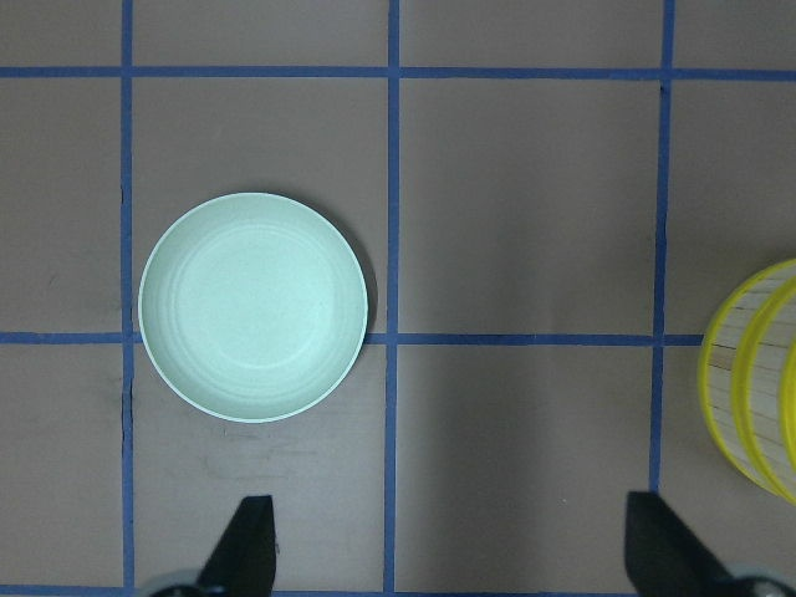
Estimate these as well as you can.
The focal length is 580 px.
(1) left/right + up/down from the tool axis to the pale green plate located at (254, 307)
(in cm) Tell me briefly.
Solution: Slide 14.6 cm left and 1.2 cm up.
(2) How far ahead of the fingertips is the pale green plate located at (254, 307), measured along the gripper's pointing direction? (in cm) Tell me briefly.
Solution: Around 36.5 cm to go.
